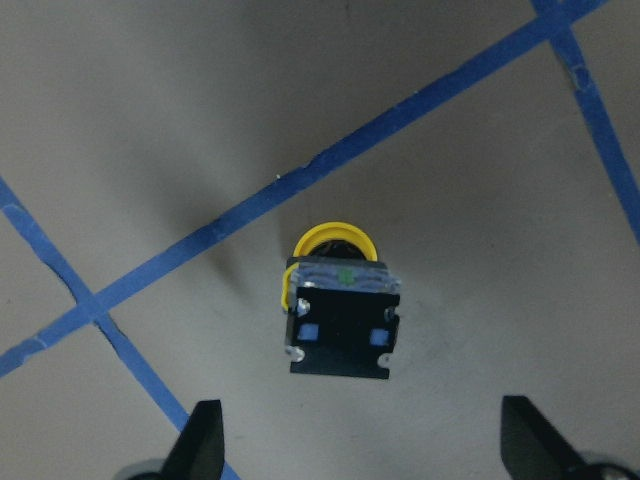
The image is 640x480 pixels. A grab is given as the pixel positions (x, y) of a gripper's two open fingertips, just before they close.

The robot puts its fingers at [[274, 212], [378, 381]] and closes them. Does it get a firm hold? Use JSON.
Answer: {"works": true}

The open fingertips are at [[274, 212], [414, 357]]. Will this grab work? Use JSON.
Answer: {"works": true}

